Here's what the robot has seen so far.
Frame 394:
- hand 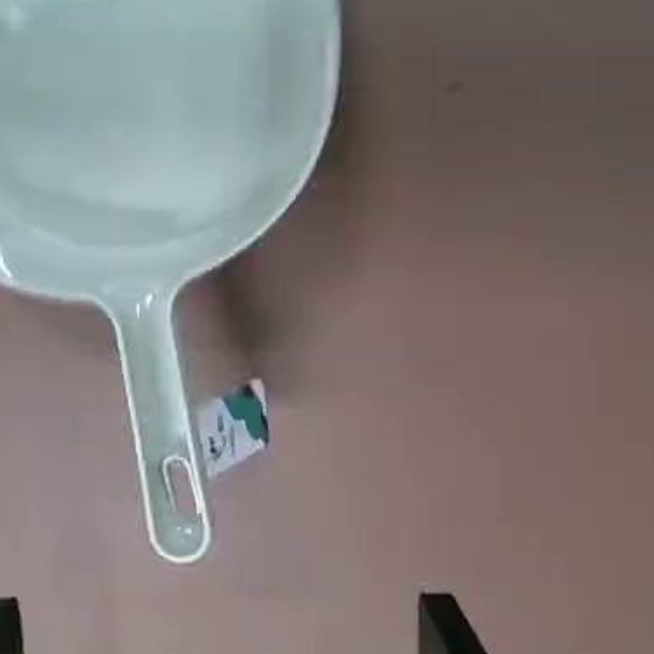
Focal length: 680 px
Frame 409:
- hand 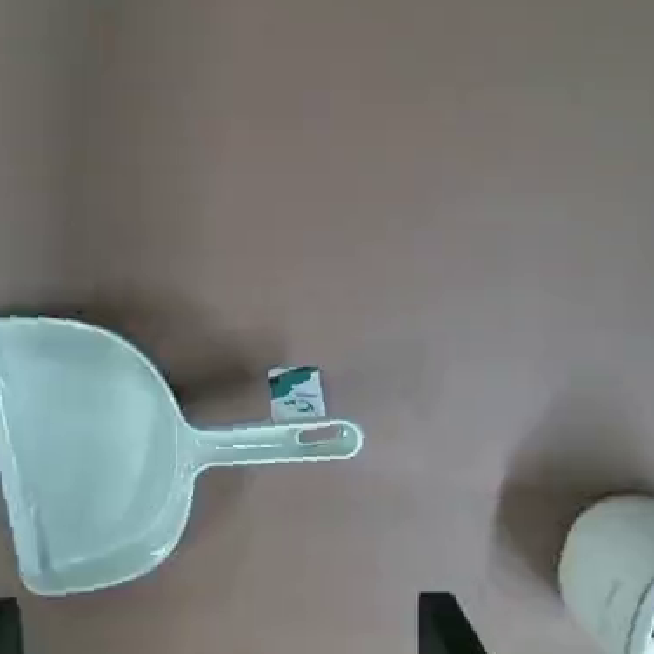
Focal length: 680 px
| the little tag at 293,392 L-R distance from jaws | right: 3.1 centimetres |
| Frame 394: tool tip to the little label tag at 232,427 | 22.0 centimetres |
